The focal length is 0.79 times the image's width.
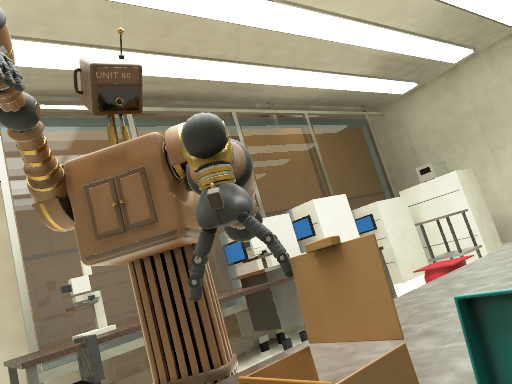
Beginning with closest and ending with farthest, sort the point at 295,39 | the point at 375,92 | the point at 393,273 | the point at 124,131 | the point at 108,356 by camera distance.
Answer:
1. the point at 124,131
2. the point at 108,356
3. the point at 295,39
4. the point at 393,273
5. the point at 375,92

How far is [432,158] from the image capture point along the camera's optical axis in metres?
10.188

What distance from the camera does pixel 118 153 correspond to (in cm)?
119.2

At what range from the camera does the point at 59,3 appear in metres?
4.307

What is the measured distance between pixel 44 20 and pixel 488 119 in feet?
28.827

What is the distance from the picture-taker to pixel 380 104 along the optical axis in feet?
35.312

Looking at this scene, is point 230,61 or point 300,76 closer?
point 230,61

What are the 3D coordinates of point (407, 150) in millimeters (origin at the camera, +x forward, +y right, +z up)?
(10672, 3964, 1086)

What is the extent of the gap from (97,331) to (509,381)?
13.885 ft

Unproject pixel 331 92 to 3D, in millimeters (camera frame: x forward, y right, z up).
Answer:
(8951, 1657, 2183)

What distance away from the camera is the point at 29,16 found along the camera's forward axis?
436.4cm

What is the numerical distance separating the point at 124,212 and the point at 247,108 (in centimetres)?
720.5

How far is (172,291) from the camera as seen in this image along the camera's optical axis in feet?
4.284

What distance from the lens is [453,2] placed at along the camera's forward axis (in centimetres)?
651.1

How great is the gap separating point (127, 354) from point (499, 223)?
8.163 m

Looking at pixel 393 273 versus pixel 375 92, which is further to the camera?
pixel 375 92

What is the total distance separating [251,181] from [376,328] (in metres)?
0.349

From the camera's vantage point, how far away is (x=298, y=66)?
728.7 centimetres

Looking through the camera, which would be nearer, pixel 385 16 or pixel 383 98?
pixel 385 16

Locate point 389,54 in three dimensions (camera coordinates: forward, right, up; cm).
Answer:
(788.4, 258.0, 265.8)

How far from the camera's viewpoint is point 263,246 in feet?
19.283

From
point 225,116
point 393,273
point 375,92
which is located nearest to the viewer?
point 393,273

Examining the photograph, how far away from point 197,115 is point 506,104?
9940mm
